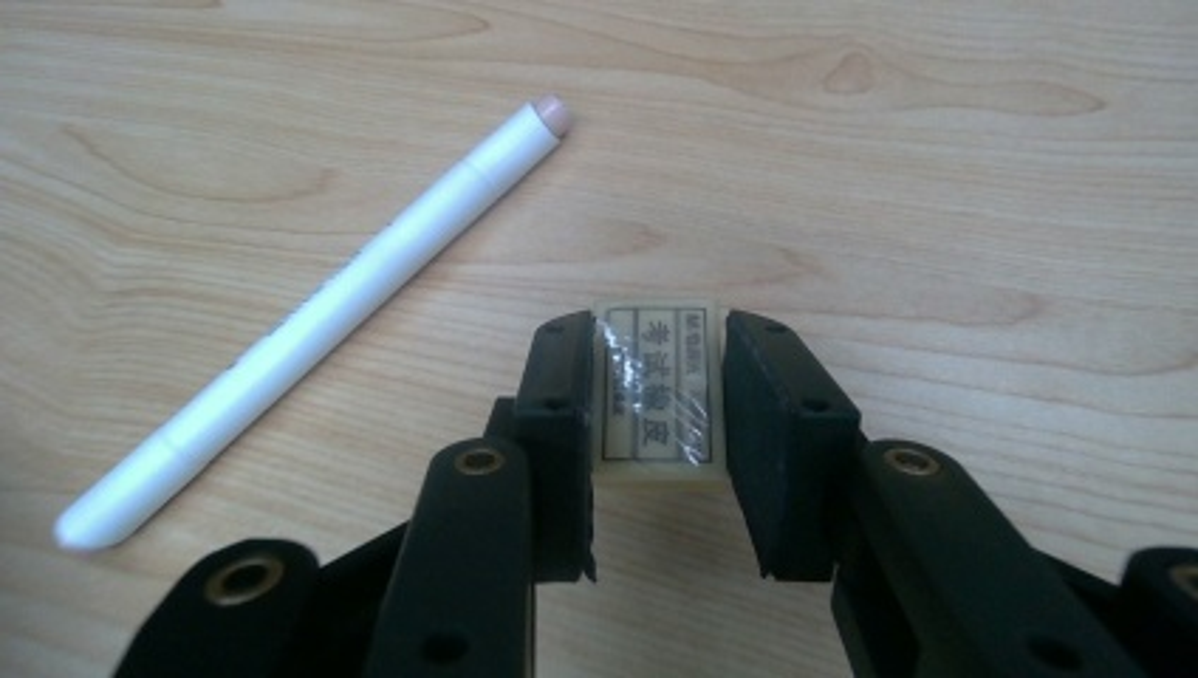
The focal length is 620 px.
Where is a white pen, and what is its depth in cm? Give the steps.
Position in the image: (168, 459)
Opposite edges: (70, 546), (565, 108)
Size in pixels = √((565 - 70)² + (546 - 108)²) = 661 px
True size ≈ 14.6 cm
Depth = focal length · true size / size in pixels = 620 · 14.6 / 661 = 13.7 cm
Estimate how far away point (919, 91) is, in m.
0.15
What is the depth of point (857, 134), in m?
0.15
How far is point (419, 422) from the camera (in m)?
0.14
